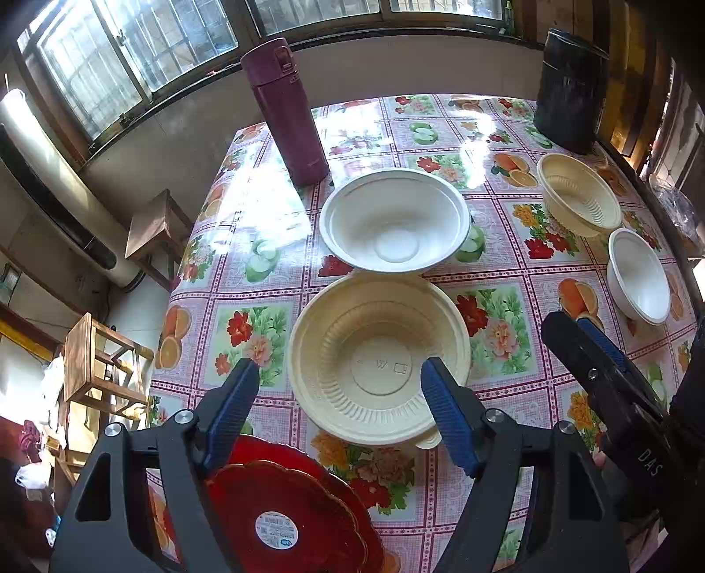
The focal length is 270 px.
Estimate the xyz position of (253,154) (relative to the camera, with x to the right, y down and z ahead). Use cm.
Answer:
(-17.0, -26.8, 47.4)

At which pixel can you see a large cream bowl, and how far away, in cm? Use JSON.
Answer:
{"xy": [377, 362], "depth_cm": 24.1}

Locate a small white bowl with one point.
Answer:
[639, 276]

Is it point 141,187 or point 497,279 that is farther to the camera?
point 141,187

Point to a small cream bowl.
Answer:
(580, 201)

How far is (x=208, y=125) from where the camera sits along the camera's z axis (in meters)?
1.04

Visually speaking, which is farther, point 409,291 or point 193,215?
point 193,215

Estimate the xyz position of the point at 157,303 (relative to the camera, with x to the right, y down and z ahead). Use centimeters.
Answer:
(-109.9, 8.5, 138.4)

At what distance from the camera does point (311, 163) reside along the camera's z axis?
0.36 metres

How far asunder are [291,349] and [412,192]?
0.712 feet

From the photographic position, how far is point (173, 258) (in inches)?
54.58

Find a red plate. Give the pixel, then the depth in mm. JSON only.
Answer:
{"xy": [287, 507], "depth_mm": 183}

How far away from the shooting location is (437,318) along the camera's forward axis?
21.9cm

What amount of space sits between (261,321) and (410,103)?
0.52 metres

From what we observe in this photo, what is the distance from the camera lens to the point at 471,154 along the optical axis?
0.36 meters

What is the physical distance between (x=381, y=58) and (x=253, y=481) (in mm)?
1306

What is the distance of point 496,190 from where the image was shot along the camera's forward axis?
31.3 centimetres

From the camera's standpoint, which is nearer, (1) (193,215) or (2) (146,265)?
(2) (146,265)

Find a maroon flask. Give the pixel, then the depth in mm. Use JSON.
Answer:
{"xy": [287, 110], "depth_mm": 287}

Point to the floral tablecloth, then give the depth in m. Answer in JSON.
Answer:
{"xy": [247, 318], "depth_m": 0.297}

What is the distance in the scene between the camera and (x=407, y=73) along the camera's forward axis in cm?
86.1

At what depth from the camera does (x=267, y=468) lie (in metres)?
0.19

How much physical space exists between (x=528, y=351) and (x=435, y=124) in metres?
0.42
